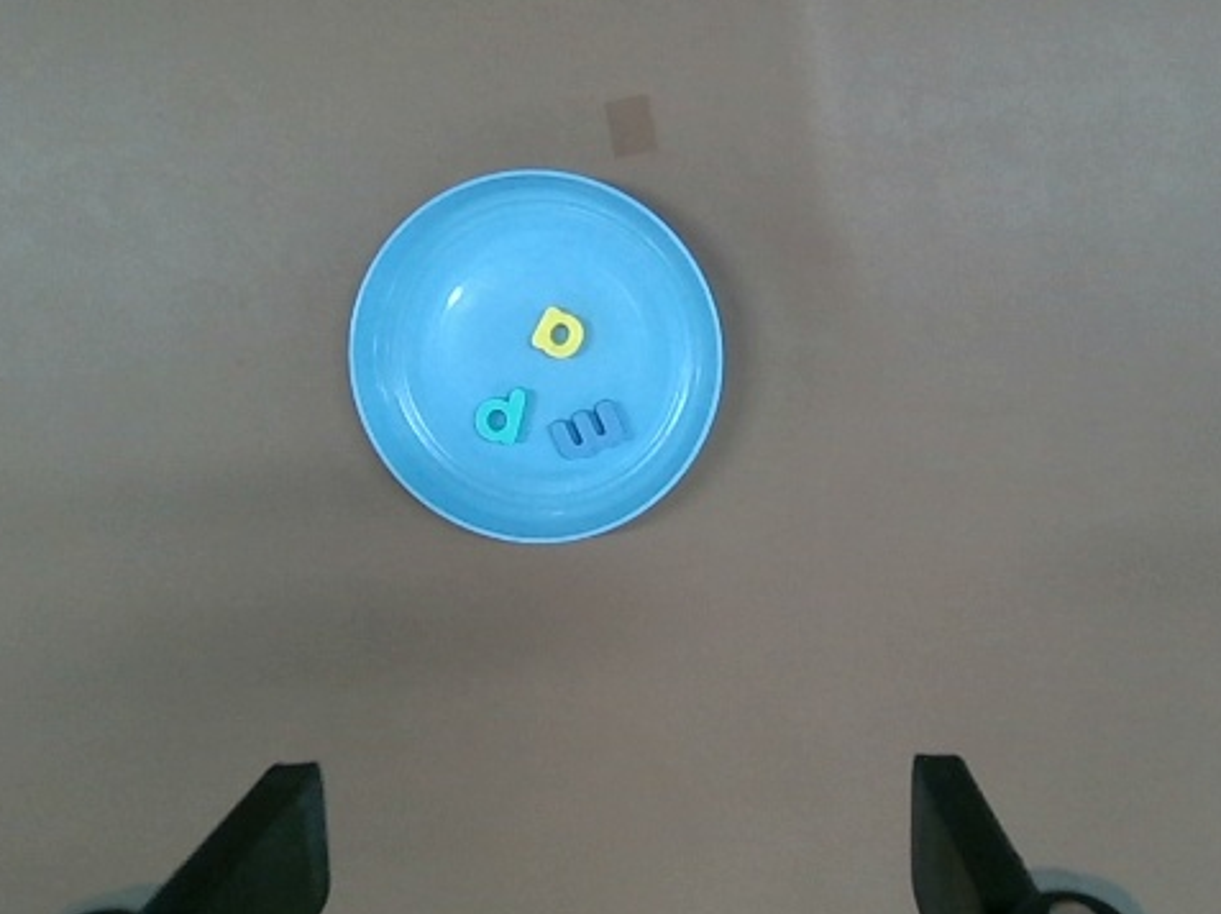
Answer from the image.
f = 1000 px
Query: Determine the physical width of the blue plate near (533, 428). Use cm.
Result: about 19.7 centimetres
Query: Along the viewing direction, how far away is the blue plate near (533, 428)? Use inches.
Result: about 21.6 inches
